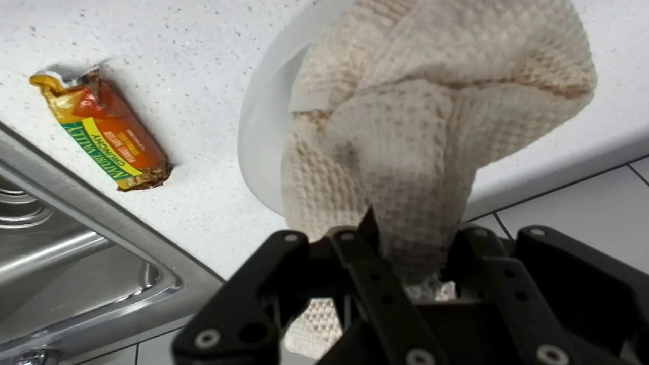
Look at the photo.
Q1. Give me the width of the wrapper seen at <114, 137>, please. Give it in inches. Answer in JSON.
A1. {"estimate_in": 1.7}

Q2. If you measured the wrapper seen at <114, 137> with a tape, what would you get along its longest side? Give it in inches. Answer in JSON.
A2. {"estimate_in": 4.2}

